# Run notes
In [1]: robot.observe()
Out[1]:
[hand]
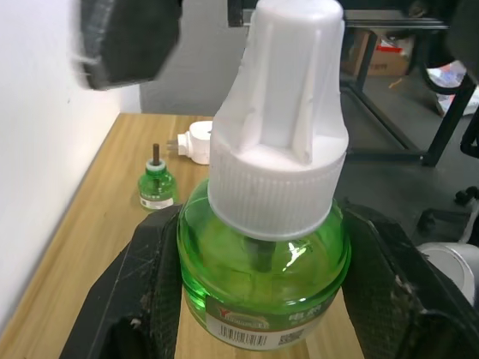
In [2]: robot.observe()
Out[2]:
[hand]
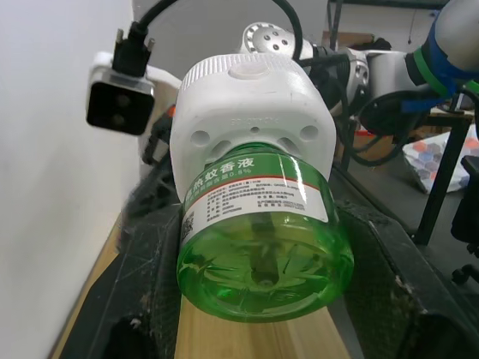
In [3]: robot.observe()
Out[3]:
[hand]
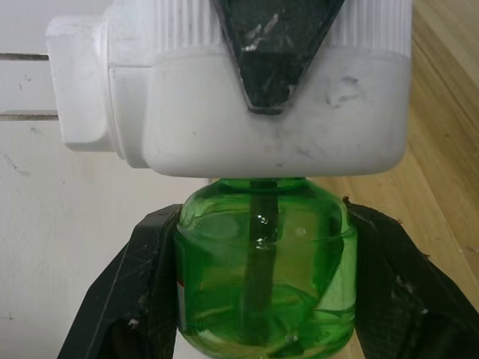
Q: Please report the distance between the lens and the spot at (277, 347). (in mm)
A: Roughly 69 mm from the viewpoint.
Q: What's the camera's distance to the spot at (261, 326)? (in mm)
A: Looks like 69 mm.
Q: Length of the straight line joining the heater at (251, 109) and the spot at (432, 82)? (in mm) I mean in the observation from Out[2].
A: That's roughly 248 mm.
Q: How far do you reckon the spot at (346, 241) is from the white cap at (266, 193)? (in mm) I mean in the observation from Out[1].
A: It's about 27 mm.
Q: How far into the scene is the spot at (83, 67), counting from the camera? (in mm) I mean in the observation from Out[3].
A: Around 61 mm.
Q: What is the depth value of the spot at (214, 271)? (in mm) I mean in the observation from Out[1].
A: It's roughly 71 mm from the lens.
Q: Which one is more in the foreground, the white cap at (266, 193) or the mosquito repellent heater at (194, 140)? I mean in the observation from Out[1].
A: The closer one is the white cap.
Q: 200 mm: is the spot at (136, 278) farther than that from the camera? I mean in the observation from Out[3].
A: no
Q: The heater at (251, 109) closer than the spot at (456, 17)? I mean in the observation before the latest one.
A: yes
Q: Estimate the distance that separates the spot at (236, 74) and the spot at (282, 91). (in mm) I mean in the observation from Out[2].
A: About 21 mm apart.
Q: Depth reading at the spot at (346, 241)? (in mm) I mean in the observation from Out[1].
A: Roughly 76 mm.
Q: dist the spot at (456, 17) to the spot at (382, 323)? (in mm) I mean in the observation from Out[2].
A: My estimate is 274 mm.
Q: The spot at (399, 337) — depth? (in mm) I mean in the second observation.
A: Close to 61 mm.
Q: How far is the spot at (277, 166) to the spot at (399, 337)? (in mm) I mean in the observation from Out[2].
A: ~42 mm
